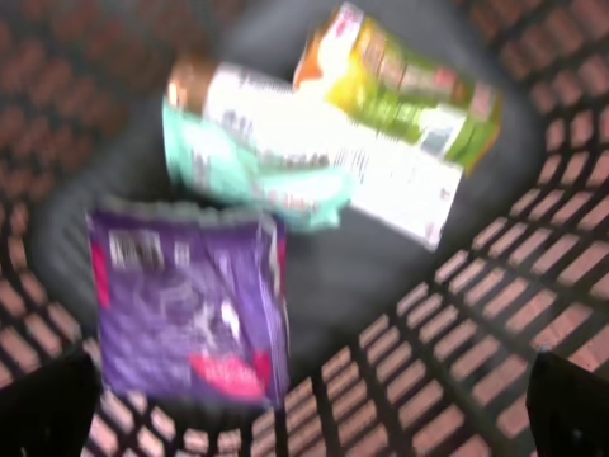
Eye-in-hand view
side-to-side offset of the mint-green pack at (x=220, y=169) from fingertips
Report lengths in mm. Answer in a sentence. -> Measured sideways from the fingers, the position of the mint-green pack is 54 millimetres left.
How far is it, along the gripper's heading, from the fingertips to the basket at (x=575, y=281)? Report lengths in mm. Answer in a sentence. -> Looking down the gripper's axis, the fingertips are behind the basket by 93 millimetres.
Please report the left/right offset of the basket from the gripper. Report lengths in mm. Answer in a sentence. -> Laterally, the basket lies away from the gripper tips by 129 millimetres right.
